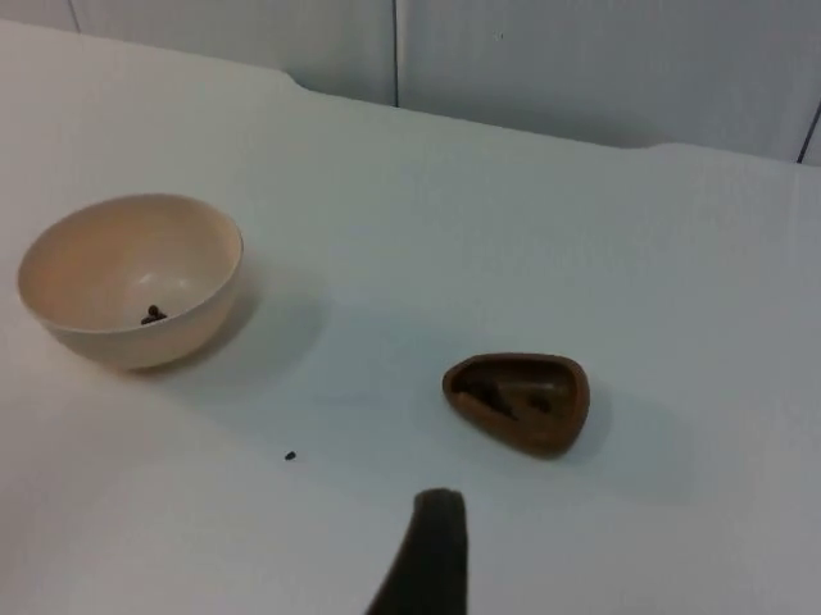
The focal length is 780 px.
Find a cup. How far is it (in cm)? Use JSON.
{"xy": [517, 400], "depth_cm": 52.3}
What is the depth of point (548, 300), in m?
0.599
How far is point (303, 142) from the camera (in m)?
0.758
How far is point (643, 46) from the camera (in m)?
0.704
